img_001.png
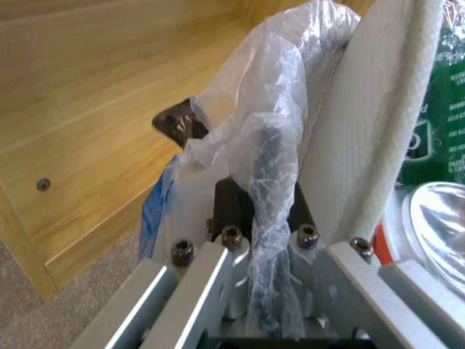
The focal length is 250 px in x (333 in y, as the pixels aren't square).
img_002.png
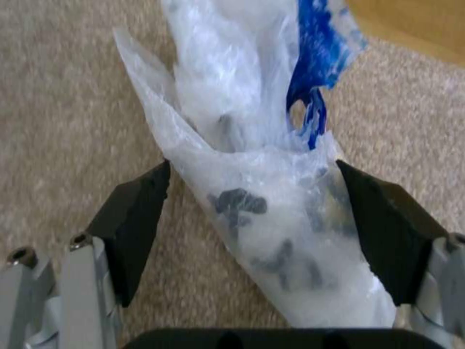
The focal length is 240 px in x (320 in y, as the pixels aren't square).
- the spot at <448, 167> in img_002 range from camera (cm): 18
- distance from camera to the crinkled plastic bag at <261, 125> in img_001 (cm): 12
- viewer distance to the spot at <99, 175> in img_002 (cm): 14
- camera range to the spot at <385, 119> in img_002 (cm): 19
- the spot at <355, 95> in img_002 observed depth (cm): 19
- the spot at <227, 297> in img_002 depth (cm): 12
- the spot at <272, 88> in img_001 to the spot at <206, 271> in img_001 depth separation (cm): 5
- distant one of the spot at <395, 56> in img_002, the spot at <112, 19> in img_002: spot at <395, 56> in img_002
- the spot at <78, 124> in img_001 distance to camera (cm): 36
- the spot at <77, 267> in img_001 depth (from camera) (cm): 35
